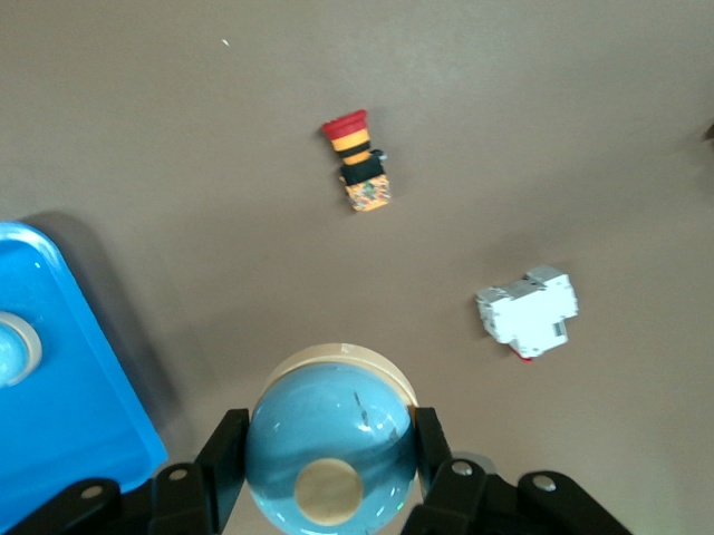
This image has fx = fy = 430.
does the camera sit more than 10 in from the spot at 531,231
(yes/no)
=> yes
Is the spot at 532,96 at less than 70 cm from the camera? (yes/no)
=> yes
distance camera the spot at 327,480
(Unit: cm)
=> Estimated at 12.3 cm.
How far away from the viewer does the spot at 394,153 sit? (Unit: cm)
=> It's roughly 37.2 cm from the lens.
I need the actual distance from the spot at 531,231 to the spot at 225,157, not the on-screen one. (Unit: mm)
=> They're about 283 mm apart.
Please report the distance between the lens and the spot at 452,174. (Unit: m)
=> Looks like 0.383 m.
